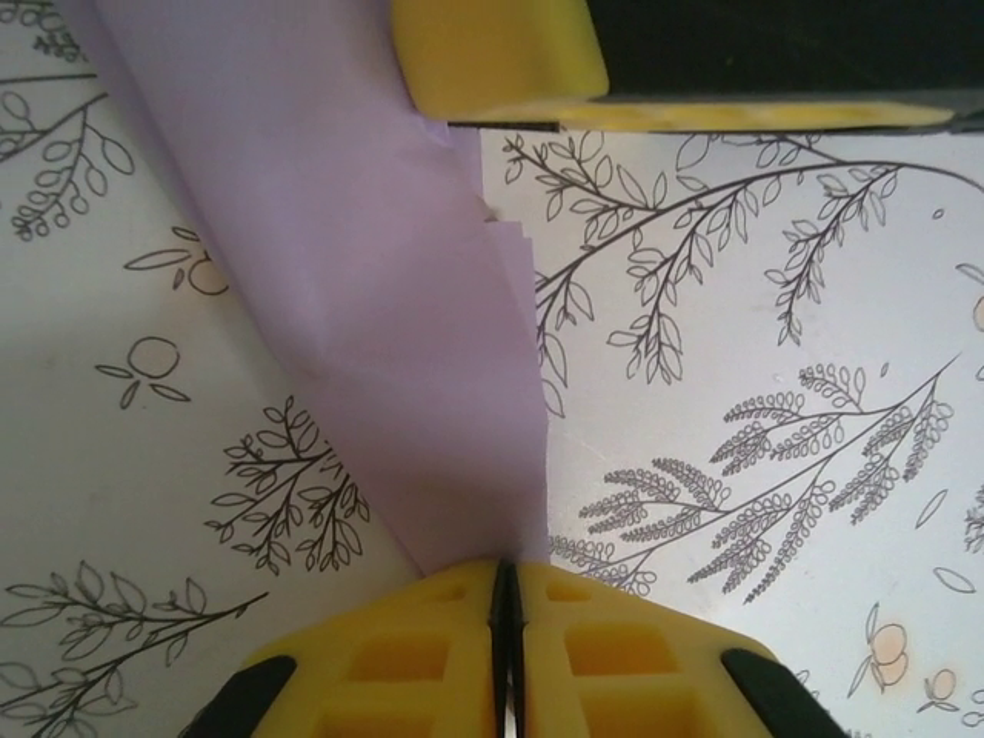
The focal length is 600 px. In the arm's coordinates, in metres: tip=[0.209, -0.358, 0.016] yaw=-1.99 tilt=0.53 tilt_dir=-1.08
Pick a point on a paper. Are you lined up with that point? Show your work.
Paper: at (335, 211)
Where the gripper would land: (504, 584)
Error right in the image ≈ -0.025 m
Error up in the image ≈ 0.057 m
Image right, in the arm's axes = (cos(yaw), sin(yaw)) = (cos(-1.99), sin(-1.99)) = (-0.407, -0.913)
Image up, in the arm's axes = (-sin(yaw), cos(yaw)) = (0.913, -0.407)
Move = error right * image right + error up * image up = -0.025 * (-0.407, -0.913) + 0.057 * (0.913, -0.407) = (0.062, 0.000) m
Goal = tip + move = (0.209, -0.358) + (0.062, 0.000) = (0.271, -0.358) m
Length of the move = sqrt(0.062^2 + 0.000^2) = 0.062 m
Lined up (within 0.02 m)? 0.062 >= 0.02, so no
